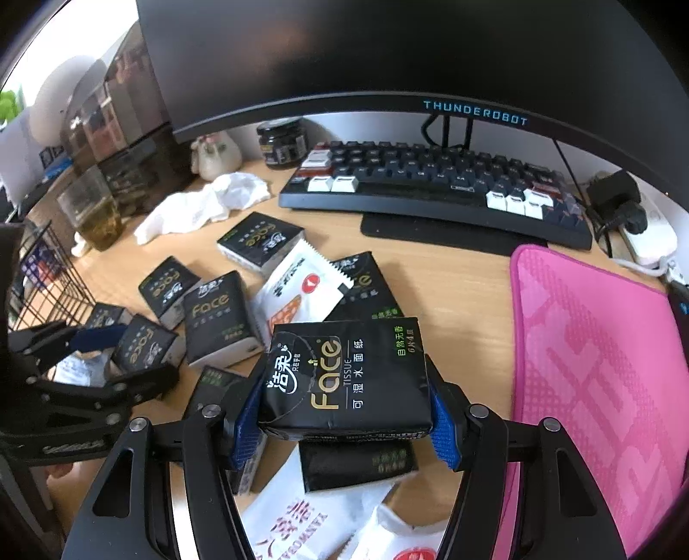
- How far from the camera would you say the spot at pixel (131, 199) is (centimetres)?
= 30.8
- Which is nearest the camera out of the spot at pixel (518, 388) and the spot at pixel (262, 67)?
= spot at pixel (518, 388)
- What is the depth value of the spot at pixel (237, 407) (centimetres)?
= 7.6
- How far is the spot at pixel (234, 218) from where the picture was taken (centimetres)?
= 26.4
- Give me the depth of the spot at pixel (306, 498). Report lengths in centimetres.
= 9.4
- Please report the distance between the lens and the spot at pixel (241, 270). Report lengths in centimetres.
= 20.7
